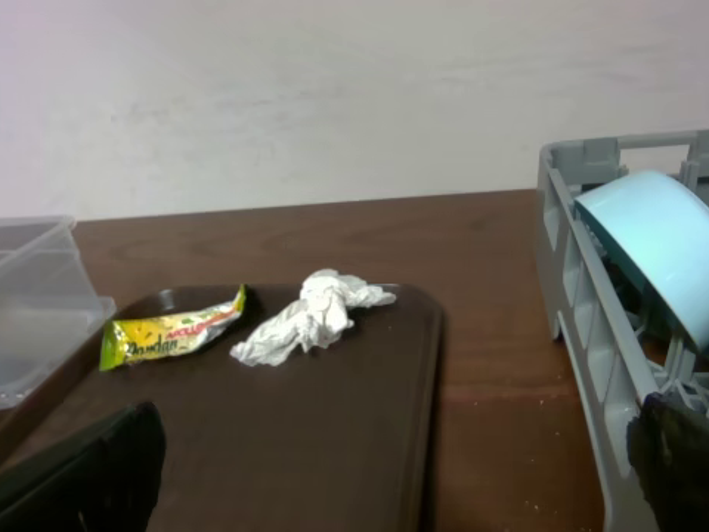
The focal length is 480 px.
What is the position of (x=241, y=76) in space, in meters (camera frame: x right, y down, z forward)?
(-0.132, -0.225, 0.576)

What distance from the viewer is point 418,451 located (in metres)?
0.282

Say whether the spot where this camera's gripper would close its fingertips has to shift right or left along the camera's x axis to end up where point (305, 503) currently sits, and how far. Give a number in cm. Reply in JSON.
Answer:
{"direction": "left", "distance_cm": 3.4}

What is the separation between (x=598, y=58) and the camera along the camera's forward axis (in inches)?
19.32

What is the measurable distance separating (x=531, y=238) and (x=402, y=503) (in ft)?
1.018

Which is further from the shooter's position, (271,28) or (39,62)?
(39,62)

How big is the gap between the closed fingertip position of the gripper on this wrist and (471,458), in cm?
20.5

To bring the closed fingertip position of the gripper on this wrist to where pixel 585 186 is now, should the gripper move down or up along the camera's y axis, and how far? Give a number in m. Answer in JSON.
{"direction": "up", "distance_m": 0.107}

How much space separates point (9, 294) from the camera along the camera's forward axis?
0.378 metres

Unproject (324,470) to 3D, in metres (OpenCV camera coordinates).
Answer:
(-0.017, 0.121, 0.285)

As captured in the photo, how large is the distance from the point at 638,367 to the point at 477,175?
1.408 feet

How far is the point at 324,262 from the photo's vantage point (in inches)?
19.84

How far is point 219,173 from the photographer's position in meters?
0.648

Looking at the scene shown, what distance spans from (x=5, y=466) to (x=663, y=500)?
39.4 cm

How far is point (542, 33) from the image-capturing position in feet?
1.606

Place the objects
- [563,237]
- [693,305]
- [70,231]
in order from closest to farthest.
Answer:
[693,305] → [563,237] → [70,231]

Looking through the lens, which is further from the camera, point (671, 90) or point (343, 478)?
point (671, 90)

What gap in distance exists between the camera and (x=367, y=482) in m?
0.273

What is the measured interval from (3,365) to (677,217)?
0.484 m

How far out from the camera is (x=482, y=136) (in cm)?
55.7

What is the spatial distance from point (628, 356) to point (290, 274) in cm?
35.4

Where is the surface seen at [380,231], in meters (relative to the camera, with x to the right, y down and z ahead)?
(0.031, -0.039, 0.544)

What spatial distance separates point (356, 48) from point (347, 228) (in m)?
0.202

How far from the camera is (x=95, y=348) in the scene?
1.400 feet

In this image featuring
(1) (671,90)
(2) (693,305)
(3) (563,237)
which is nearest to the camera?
(2) (693,305)

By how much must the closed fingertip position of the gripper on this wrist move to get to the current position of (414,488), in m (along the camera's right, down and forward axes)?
(0.026, 0.088, 0.167)
